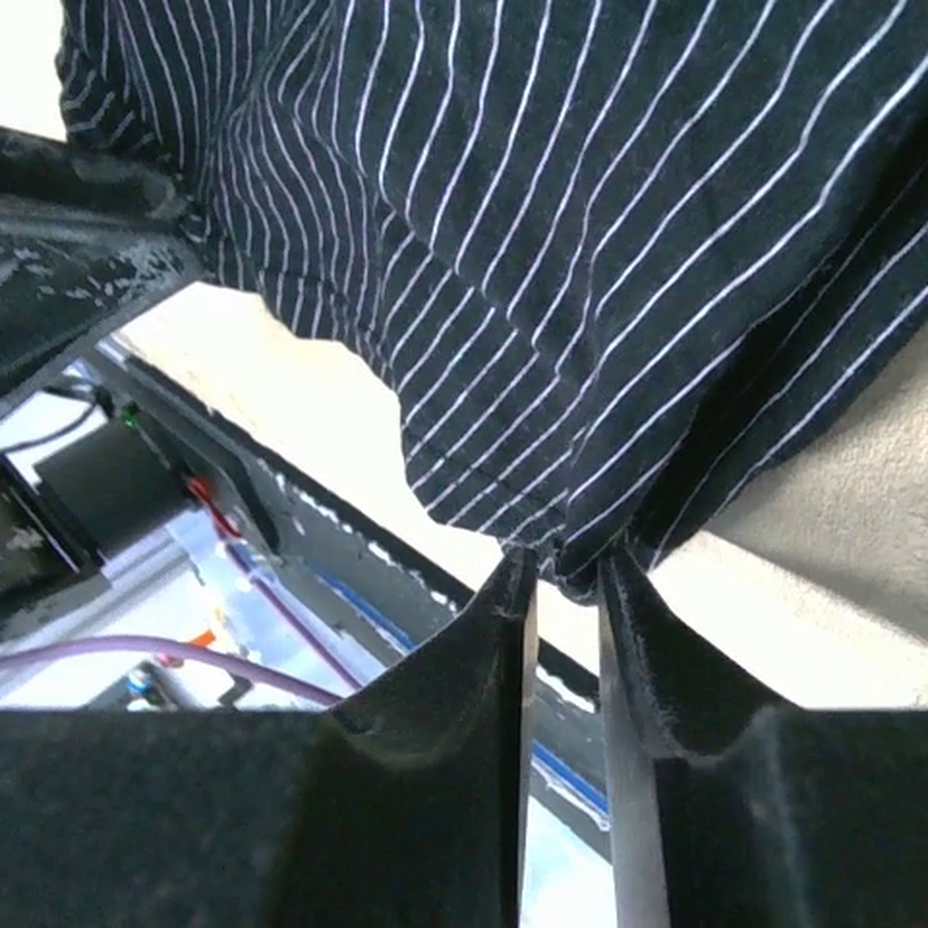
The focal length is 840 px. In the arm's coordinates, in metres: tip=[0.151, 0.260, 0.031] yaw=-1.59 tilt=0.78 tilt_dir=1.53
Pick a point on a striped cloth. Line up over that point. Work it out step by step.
Striped cloth: at (625, 211)
Spot straight below the gripper: (567, 563)
Offset right in the picture ≈ -0.001 m
Offset up in the picture ≈ 0.065 m
Picture right, in the arm's axes = (cos(yaw), sin(yaw)) = (cos(-1.59), sin(-1.59)) = (-0.019, -1.000)
Picture up, in the arm's axes = (-sin(yaw), cos(yaw)) = (1.000, -0.019)
Move = offset right * picture right + offset up * picture up = -0.001 * (-0.019, -1.000) + 0.065 * (1.000, -0.019) = (0.065, 0.000) m
Target = tip + move = (0.151, 0.260) + (0.065, 0.000) = (0.216, 0.260) m
Distance to move = sqrt(0.065^2 + 0.000^2) = 0.065 m
Already lined up (within 0.02 m)? 0.065 >= 0.02, so no
